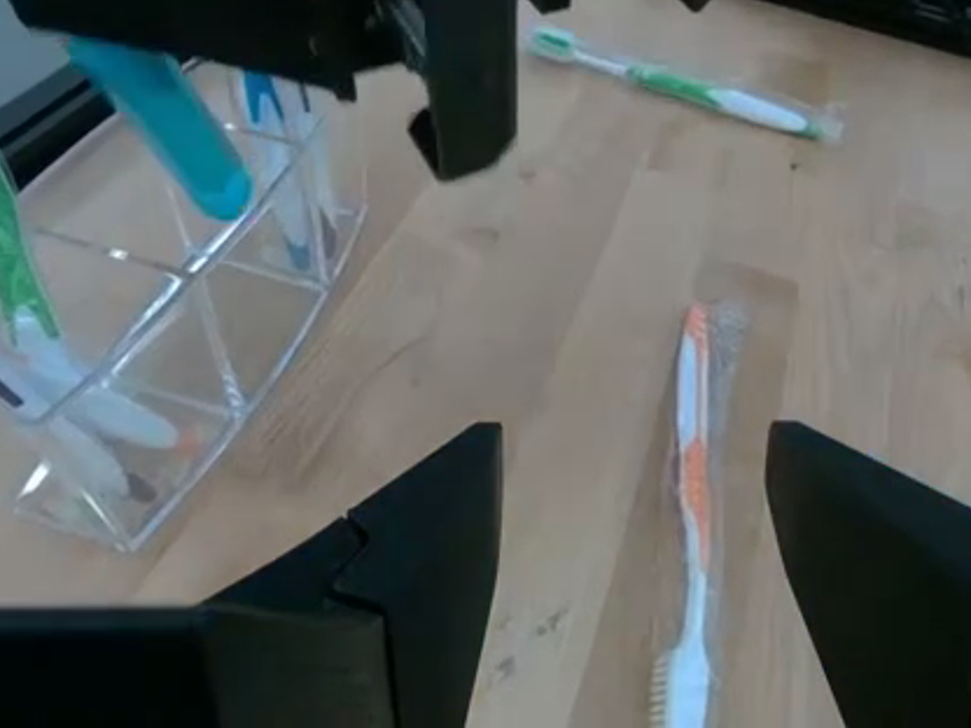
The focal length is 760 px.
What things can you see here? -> Wrapped toothbrushes, a clear divided holder, a teal object, black gripper parts and a wooden tabletop.
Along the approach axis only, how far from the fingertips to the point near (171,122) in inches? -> Along where the gripper points, the separation between its tips and the point near (171,122) is 4.7 inches.
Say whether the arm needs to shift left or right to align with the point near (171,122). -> To bring the tool in line with the point near (171,122), nudge it left.
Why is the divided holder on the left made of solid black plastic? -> It isn't; it's clear and see-through.
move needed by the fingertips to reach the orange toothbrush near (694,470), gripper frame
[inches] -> Your fingertips get to the orange toothbrush near (694,470) if you move the hand 1.5 inches right, 3.7 inches down and 5.9 inches forward.
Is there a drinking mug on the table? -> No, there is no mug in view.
